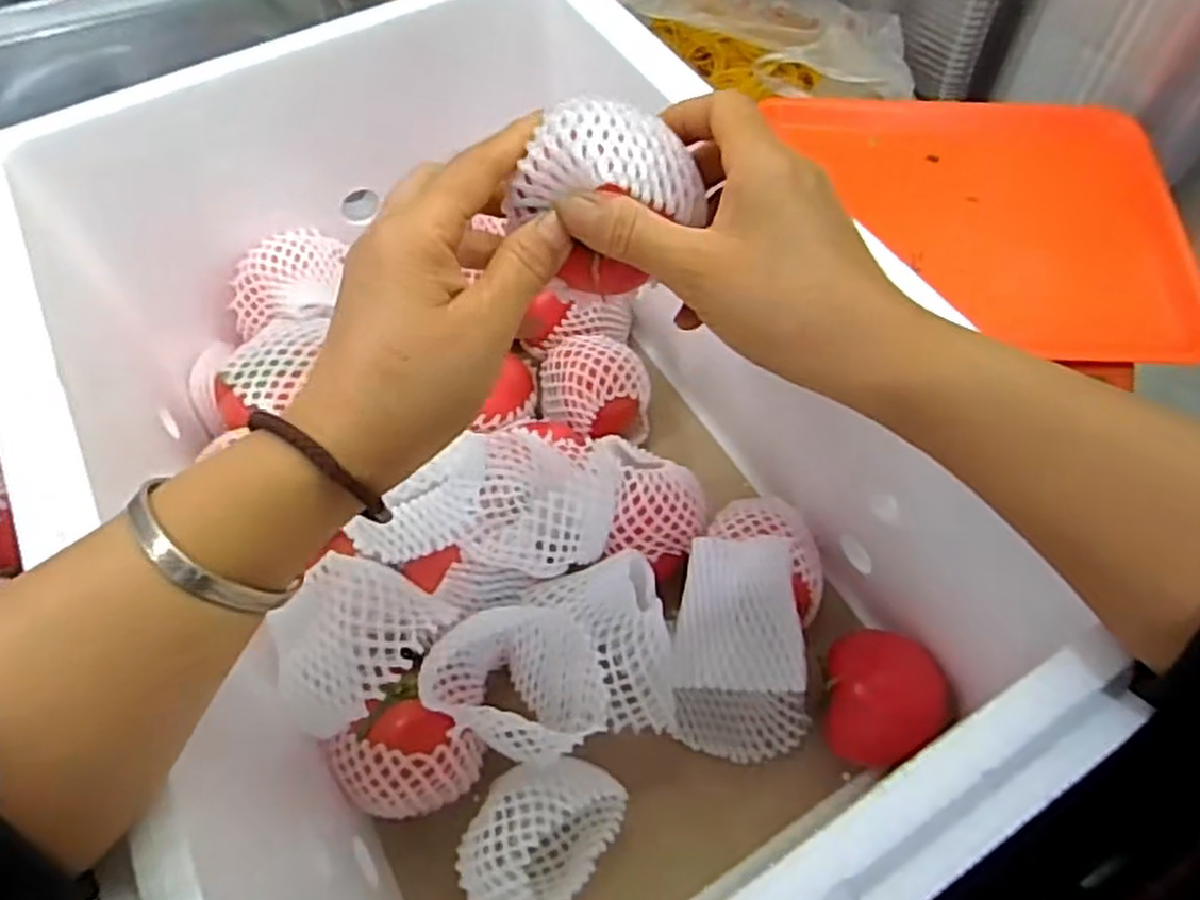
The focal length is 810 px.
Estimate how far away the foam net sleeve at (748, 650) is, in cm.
44.3
